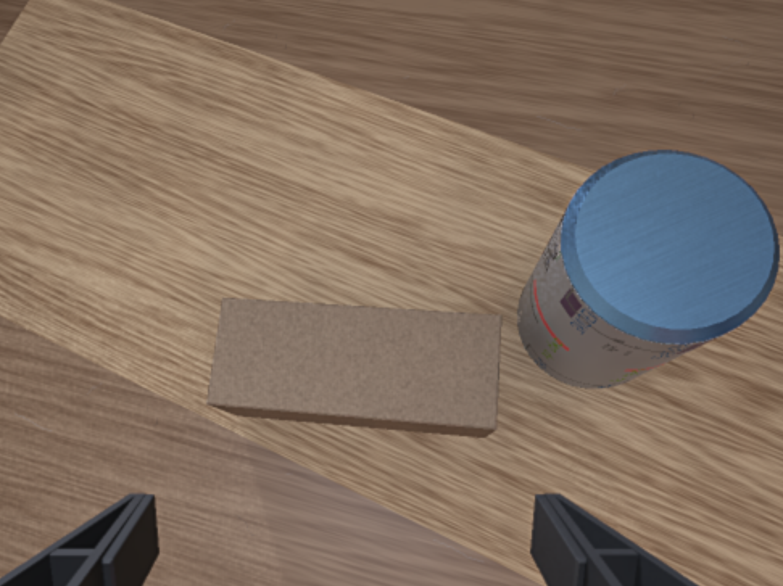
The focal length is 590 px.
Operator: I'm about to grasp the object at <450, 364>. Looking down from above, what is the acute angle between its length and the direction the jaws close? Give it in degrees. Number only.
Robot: 6
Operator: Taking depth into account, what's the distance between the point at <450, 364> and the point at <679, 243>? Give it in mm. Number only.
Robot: 101
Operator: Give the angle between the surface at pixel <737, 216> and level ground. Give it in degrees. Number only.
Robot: 0
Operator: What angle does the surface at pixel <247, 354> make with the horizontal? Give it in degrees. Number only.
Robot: 0
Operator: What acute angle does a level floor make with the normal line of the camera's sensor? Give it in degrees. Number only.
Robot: 72
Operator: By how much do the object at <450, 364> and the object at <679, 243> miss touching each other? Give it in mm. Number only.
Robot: 15
